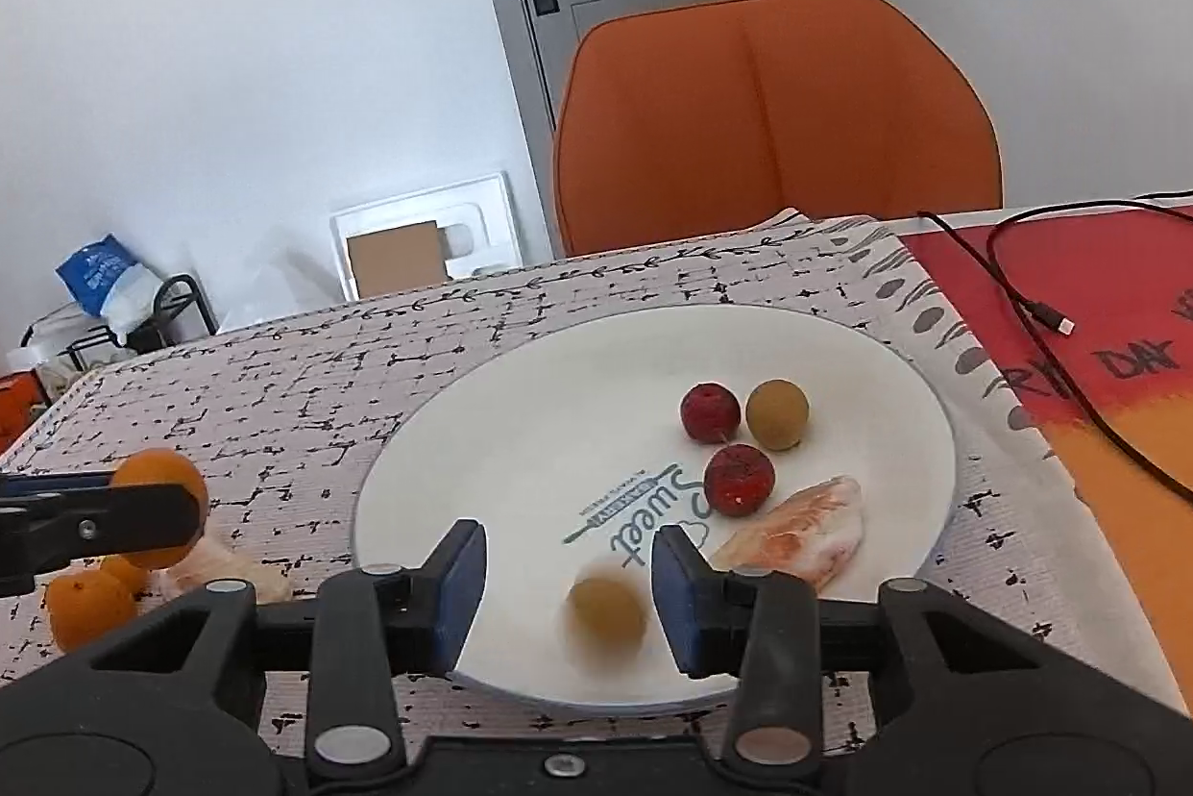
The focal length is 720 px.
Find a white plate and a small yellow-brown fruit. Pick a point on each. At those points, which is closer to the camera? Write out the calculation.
White plate: pixel (531, 445), depth: about 30.0 cm
Small yellow-brown fruit: pixel (776, 406), depth: about 26.3 cm
Comparison: 26.3 < 30.0
Closer to the camera: small yellow-brown fruit
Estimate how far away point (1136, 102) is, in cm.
65.3
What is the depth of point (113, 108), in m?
1.62
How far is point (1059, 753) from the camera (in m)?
0.05
